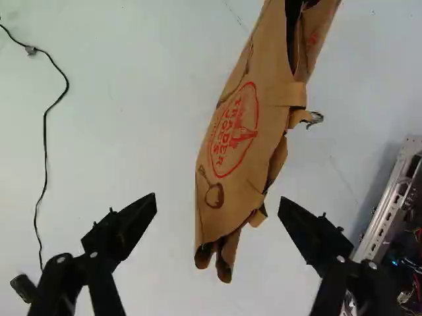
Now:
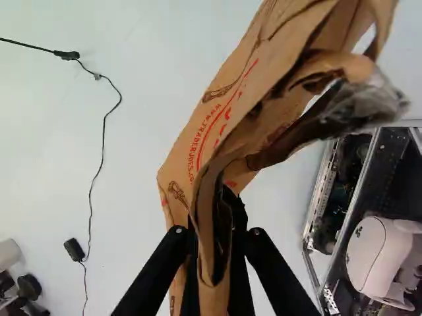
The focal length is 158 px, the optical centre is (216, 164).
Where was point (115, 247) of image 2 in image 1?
hidden
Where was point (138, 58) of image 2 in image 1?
[94, 18]
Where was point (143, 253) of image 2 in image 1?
hidden
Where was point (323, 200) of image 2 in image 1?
[381, 247]
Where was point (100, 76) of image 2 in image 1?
[35, 50]
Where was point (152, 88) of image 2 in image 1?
[118, 69]
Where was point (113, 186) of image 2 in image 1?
[66, 214]
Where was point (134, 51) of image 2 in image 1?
[86, 8]
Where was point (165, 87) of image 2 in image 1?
[139, 67]
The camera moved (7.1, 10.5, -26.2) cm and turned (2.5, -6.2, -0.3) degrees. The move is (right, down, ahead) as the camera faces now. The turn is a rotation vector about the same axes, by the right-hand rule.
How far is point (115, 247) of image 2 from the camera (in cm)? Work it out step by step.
In image 1: hidden, so can't triangulate
Estimated depth ≈ 110.8 cm
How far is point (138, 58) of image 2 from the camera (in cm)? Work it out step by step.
In image 1: (94, 18)
Lens distortion: too large to triangulate
Estimated depth ≈ 78.4 cm
